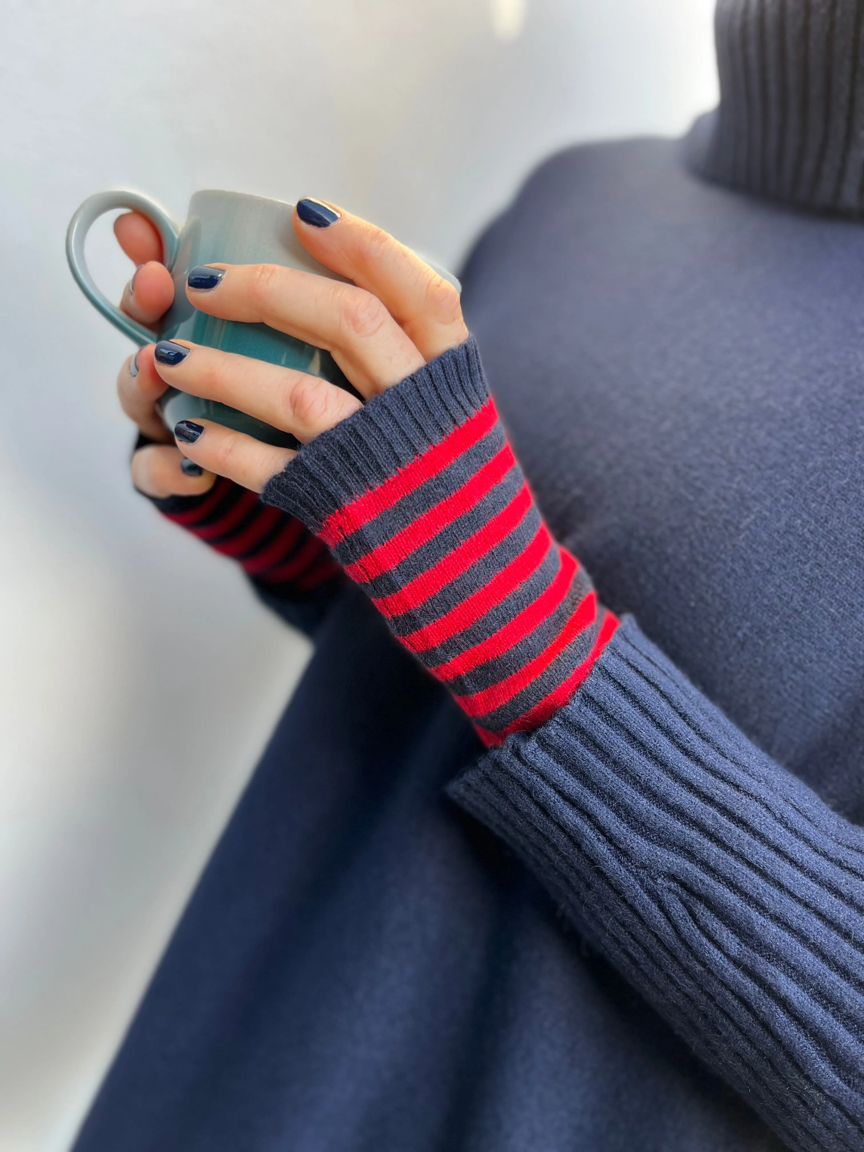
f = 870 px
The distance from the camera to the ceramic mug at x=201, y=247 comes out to twenty-nine centimetres.
